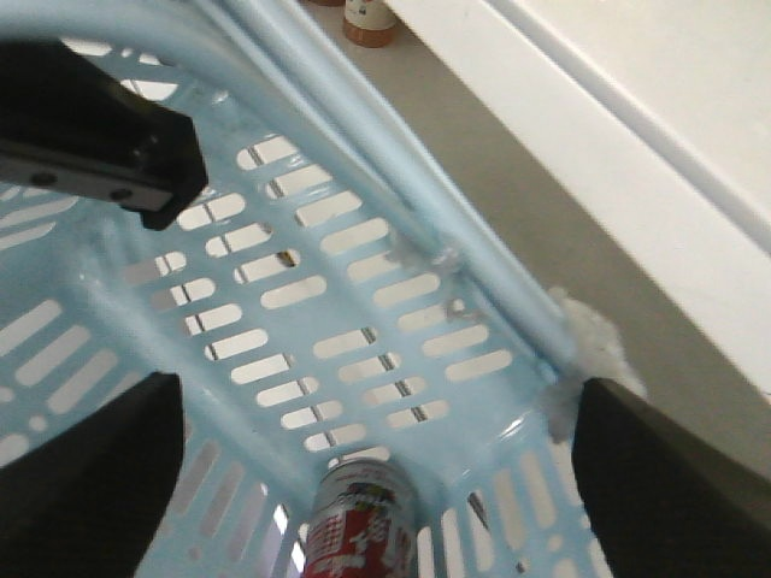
How far should the hand move laterally to line up with the basket?
Answer:
left 4.2 centimetres
Based on this wrist cam shot, is the coke left of where the TCP is now?
Answer:
yep
How far should I advance the hand so its fingertips are level with the coke?
Answer:
~12.7 centimetres
Which way, up or down in the wrist camera picture, should the jaws move so they point straight at the coke?
Answer:
down
Along the line the hand is pointing, how far ahead of the fingertips does the basket lie?
Answer:
~18.1 centimetres
